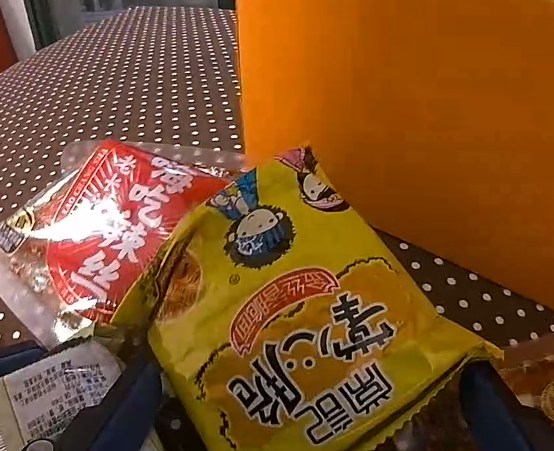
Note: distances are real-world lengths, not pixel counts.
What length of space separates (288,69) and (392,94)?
4.3cm

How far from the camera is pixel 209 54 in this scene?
337 millimetres

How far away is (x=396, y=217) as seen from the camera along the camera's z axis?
0.164 metres

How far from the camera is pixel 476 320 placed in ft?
0.460

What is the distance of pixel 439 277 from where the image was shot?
0.156 meters

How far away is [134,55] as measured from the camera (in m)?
0.357

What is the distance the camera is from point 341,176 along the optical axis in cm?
16.8

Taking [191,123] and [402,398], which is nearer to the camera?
[402,398]

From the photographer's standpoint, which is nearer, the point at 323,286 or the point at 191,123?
the point at 323,286

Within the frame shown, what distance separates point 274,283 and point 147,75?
282 mm

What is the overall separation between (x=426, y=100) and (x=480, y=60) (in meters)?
0.025

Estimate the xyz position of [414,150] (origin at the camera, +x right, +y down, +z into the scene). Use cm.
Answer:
(4.9, -2.7, 13.7)

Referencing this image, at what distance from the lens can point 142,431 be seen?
86 mm

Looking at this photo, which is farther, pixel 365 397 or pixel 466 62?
pixel 466 62

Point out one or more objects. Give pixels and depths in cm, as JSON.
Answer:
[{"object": "orange box", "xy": [541, 146], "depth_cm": 10.4}]

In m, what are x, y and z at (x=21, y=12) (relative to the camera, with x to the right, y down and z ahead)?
(-0.781, -0.651, 0.918)

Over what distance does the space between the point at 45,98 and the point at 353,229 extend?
13.15 inches

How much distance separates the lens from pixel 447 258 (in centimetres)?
16.0
